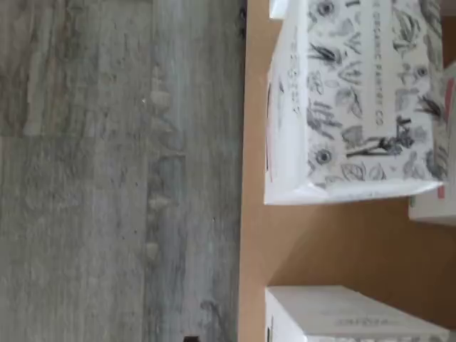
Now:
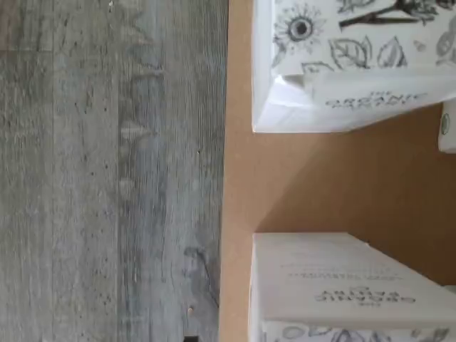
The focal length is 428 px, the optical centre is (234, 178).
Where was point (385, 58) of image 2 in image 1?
[374, 174]
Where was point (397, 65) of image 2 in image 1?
[381, 179]
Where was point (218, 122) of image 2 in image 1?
[229, 194]
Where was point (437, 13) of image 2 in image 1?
[402, 150]
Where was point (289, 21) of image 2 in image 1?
[317, 152]
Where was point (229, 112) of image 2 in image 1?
[245, 189]
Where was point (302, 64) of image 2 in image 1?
[325, 177]
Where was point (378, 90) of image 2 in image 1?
[370, 190]
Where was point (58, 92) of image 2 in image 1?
[98, 170]
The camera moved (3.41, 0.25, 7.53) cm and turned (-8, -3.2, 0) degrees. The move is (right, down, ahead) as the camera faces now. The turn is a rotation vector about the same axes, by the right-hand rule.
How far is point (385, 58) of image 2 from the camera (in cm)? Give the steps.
Match in image 1: (374, 174)
Lens distortion: small
Without the rotation = (374, 174) rotated by (8, 3.2, 0) degrees = (403, 113)
Disparity in y = 113 - 58 = 55 px
Pixels from centre = 113 - 178 = -65 px
Depth = (focal length · move down - pixels from centre · move ahead) / disparity = (428 · 0.25 - (-65) · 7.53) / 55 = (107 - (-489.45)) / 55 = 596.45 / 55 = 10.8 cm
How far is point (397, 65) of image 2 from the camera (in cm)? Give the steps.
Match in image 1: (381, 179)
Lens distortion: small
Without the rotation = (381, 179) rotated by (8, 3.2, 0) degrees = (410, 118)
Disparity in y = 118 - 65 = 53 px
Pixels from centre = 118 - 178 = -60 px
Depth = (focal length · move down - pixels from centre · move ahead) / disparity = (428 · 0.25 - (-60) · 7.53) / 53 = (107 - (-451.8)) / 53 = 558.8 / 53 = 10.5 cm
